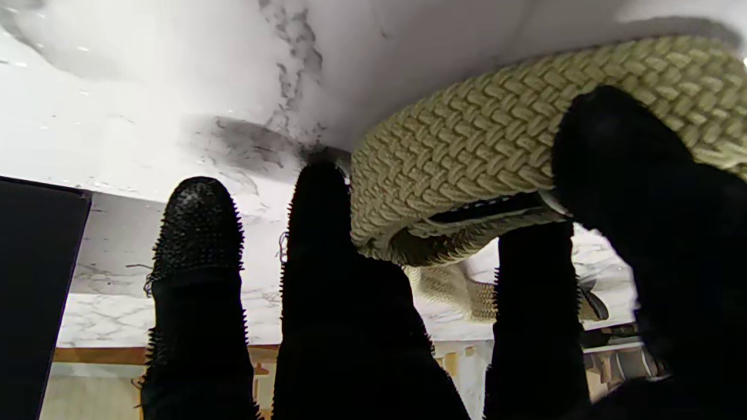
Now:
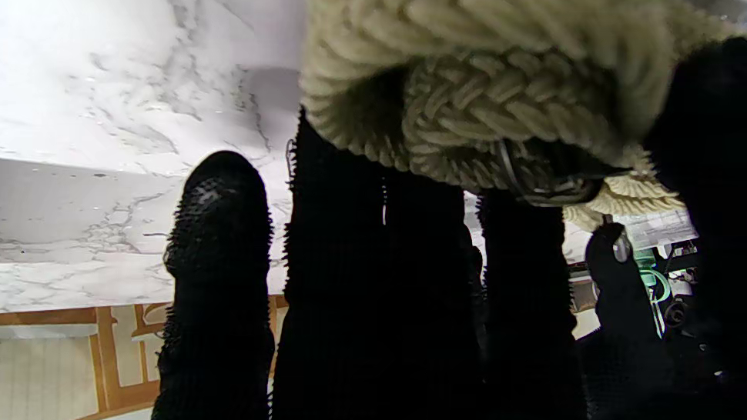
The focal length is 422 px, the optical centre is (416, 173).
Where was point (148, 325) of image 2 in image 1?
hidden
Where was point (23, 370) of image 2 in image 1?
[76, 407]
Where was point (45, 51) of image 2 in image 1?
[184, 114]
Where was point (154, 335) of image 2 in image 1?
hidden
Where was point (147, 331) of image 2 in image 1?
hidden
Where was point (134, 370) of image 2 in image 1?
hidden
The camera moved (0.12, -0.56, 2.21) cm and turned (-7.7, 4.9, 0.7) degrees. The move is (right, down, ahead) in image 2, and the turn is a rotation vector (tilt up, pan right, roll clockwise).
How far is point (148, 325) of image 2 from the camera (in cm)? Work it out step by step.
In image 1: hidden, so can't triangulate
Estimated depth ≈ 57.5 cm
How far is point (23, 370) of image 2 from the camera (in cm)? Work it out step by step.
In image 1: (76, 407)
Lens distortion: too large to triangulate
Estimated depth ≈ 45.4 cm
